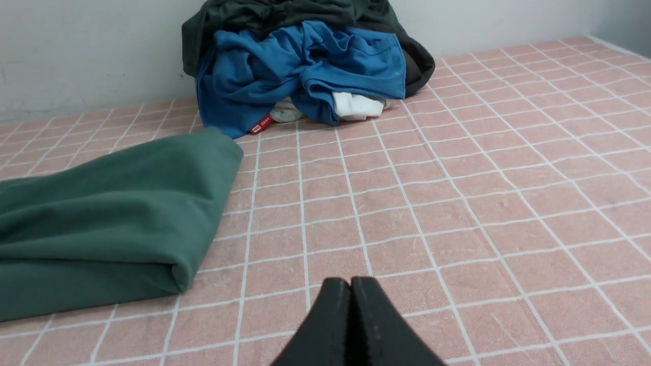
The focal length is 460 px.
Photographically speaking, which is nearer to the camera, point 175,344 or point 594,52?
point 175,344

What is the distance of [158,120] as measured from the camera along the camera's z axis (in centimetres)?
67.6

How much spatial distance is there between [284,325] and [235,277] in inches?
2.76

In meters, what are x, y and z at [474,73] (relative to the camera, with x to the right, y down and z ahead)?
(0.207, -0.176, 0.689)

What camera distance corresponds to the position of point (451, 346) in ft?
0.95

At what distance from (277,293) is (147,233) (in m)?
0.11

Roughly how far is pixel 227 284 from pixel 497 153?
0.30 metres

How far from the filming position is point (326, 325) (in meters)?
0.09

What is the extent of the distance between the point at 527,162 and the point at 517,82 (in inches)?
8.91

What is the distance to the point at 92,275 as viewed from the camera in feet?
1.14

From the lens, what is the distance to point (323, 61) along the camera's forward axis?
0.57 meters

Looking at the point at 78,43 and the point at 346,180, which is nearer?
the point at 346,180

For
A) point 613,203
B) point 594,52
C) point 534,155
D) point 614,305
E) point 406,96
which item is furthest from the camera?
point 594,52

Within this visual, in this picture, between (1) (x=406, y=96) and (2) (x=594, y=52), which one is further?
(2) (x=594, y=52)

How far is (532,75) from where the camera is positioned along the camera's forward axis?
65.6cm

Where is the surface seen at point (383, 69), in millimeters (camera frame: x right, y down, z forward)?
(61, -154, 582)

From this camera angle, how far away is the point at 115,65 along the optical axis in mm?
723

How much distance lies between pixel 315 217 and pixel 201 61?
0.29 m

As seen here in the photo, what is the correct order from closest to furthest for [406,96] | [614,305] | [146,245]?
[614,305] < [146,245] < [406,96]

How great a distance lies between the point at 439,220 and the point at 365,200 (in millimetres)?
74

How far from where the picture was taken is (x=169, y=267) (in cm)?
34.5

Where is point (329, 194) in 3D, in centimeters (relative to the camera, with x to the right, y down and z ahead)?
(-0.5, 0.3, 45.3)

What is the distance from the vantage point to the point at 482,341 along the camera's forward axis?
29.0 cm
